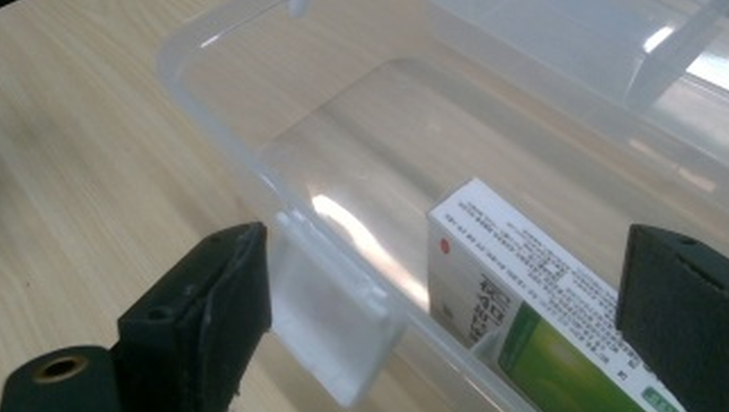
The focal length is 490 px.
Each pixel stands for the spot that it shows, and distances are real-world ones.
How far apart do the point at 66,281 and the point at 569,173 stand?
12.67 inches

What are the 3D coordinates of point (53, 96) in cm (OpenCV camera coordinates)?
(-24.4, -8.6, 40.5)

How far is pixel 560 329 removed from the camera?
0.163 metres

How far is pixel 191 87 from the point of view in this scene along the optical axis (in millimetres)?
276

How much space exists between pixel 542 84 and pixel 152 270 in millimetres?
292

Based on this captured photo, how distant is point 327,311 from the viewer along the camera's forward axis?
201 mm

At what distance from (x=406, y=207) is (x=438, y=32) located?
163 mm

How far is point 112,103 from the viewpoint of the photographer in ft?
1.291

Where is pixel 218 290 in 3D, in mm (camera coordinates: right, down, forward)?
(-22, 13, 75)

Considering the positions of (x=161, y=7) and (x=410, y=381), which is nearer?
(x=410, y=381)

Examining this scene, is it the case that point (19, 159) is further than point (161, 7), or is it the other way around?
point (161, 7)

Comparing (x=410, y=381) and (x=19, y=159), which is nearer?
(x=410, y=381)

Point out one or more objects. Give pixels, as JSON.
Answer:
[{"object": "clear plastic box", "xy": [259, 159]}]

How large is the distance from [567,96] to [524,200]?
9.9cm

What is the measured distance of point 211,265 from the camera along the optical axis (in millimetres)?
81

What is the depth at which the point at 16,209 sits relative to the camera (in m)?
0.346

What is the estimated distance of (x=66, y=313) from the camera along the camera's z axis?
0.299 metres

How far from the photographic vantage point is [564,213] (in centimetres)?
29.7
